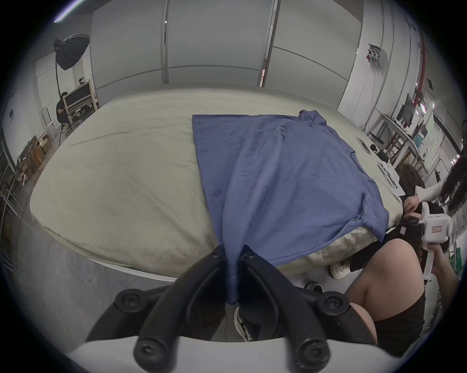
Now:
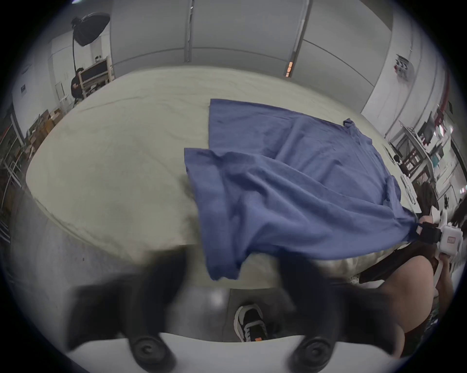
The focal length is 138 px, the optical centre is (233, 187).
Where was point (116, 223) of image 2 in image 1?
[123, 238]
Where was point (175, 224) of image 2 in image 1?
[164, 234]
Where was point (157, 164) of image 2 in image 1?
[147, 192]
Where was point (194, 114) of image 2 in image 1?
[171, 147]
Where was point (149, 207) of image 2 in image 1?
[145, 224]
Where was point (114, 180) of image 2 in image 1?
[117, 207]
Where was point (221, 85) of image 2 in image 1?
[193, 112]
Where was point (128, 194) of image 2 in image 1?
[129, 216]
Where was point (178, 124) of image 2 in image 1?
[159, 158]
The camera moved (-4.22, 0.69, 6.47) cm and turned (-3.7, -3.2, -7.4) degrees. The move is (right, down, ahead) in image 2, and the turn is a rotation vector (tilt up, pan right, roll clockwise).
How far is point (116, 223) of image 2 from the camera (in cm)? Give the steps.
Match in image 1: (123, 238)
Lens distortion: too large to triangulate
Estimated depth ≈ 12.0 cm
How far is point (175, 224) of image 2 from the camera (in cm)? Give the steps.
Match in image 1: (164, 234)
Lens distortion: too large to triangulate
Estimated depth ≈ 13.4 cm
